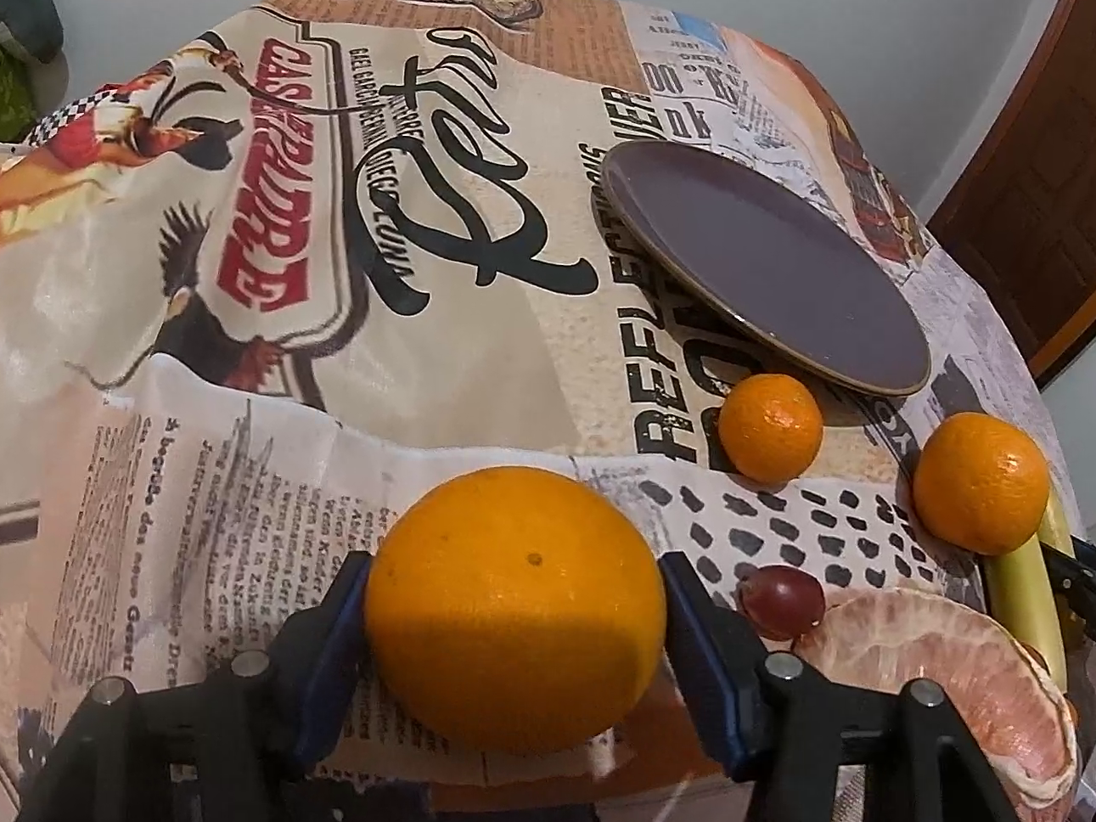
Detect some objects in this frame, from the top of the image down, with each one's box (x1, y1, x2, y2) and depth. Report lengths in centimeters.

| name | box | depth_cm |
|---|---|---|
| gray oval plate | [601, 141, 930, 397] | 24.1 |
| red grape | [737, 565, 826, 641] | 13.0 |

